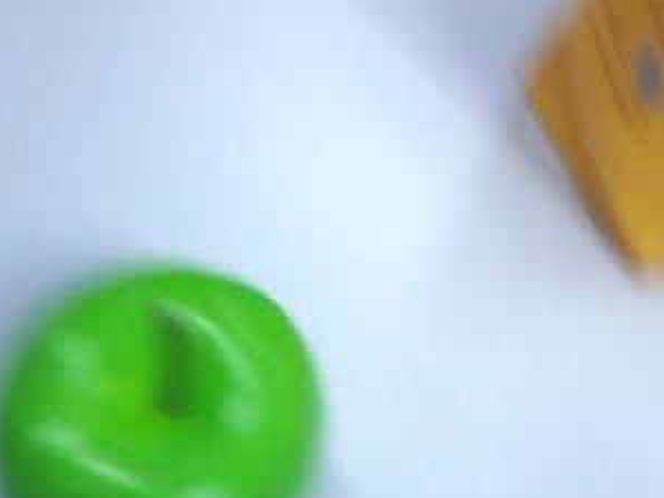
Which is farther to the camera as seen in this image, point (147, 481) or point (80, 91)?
point (80, 91)

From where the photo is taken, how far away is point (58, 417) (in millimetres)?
205

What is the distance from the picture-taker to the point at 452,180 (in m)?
0.36

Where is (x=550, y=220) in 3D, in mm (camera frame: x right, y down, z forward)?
(75, -10, 356)

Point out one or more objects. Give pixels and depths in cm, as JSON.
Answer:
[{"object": "apple", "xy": [160, 434], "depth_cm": 20.8}]

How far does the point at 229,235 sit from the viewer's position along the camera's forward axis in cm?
32.3

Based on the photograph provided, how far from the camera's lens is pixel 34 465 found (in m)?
0.20

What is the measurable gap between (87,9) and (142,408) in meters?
0.20

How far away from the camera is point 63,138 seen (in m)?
0.33

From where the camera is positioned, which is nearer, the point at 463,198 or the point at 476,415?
the point at 476,415

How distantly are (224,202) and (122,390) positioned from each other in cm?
12.8

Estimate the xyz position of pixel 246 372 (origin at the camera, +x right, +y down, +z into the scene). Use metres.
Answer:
(-0.019, 0.028, 0.221)

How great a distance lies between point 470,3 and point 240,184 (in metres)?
0.14

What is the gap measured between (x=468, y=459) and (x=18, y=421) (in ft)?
0.46

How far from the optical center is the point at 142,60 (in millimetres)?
356

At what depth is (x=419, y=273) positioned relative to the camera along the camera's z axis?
1.085 feet

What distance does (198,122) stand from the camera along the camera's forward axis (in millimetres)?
346

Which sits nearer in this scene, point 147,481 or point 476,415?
point 147,481
